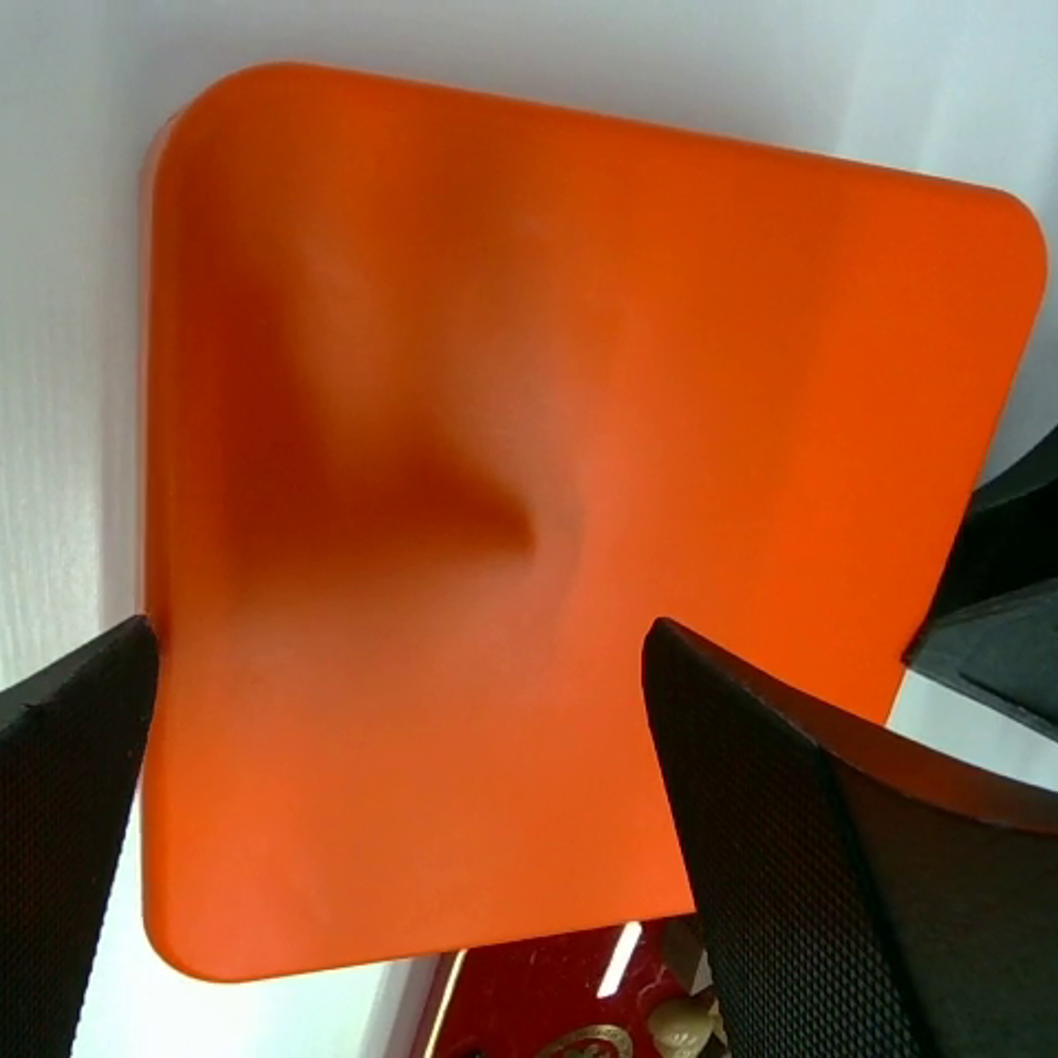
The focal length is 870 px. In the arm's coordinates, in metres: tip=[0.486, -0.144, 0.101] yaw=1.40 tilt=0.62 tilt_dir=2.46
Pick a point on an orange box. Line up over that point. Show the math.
Orange box: at (549, 441)
Where the gripper would land: (377, 610)
Gap right in the picture: about 0.033 m
Gap up in the picture: about 0.030 m
Picture right, in the arm's axes = (cos(yaw), sin(yaw)) = (cos(1.40), sin(1.40)) = (0.170, 0.985)
Picture up, in the arm's axes = (-sin(yaw), cos(yaw)) = (-0.985, 0.170)
Move = gap right * picture right + gap up * picture up = 0.033 * (0.170, 0.985) + 0.030 * (-0.985, 0.170) = (-0.024, 0.038) m
Goal = tip + move = (0.486, -0.144) + (-0.024, 0.038) = (0.462, -0.106) m
Distance to move = sqrt((-0.024)^2 + 0.038^2) = 0.045 m
Lined up already (within 0.02 m)? 0.045 >= 0.02, so no
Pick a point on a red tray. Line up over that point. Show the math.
Red tray: at (560, 1003)
Where the gripper would land: (377, 610)
Gap right in the picture: about 0.095 m
Gap up in the picture: about -0.214 m
Picture right, in the arm's axes = (cos(yaw), sin(yaw)) = (cos(1.40), sin(1.40)) = (0.170, 0.985)
Picture up, in the arm's axes = (-sin(yaw), cos(yaw)) = (-0.985, 0.170)
Move = gap right * picture right + gap up * picture up = 0.095 * (0.170, 0.985) + (-0.214) * (-0.985, 0.170) = (0.227, 0.057) m
Goal = tip + move = (0.486, -0.144) + (0.227, 0.057) = (0.713, -0.087) m
Distance to move = sqrt(0.227^2 + 0.057^2) = 0.234 m
Lined up already (within 0.02 m)? 0.234 >= 0.02, so no
